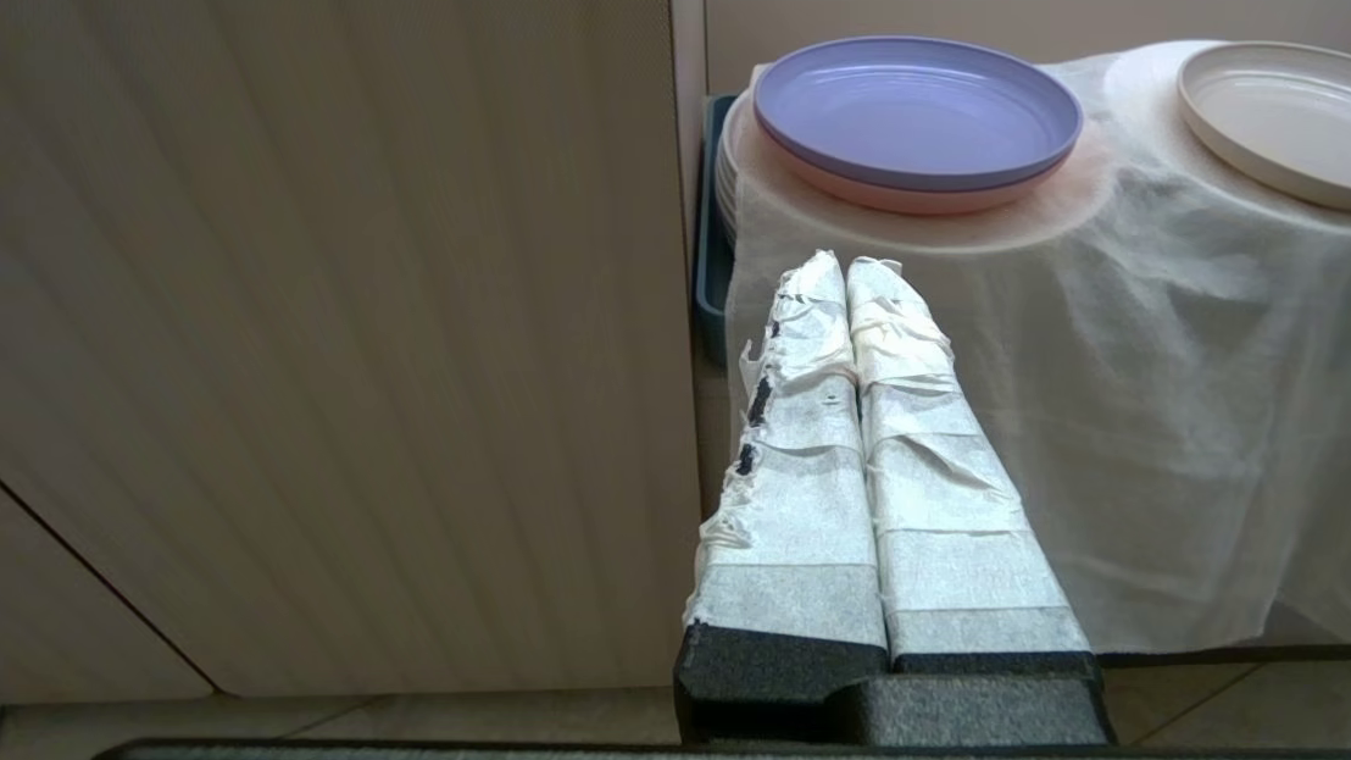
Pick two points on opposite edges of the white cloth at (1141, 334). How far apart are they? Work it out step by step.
Actual size ~ 41.9 cm
Edges: (1141, 50), (1141, 650)
Size in pixels = 650 - 50 = 600 px
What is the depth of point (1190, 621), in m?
0.50
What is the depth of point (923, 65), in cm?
54.2
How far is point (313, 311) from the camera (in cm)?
36.6
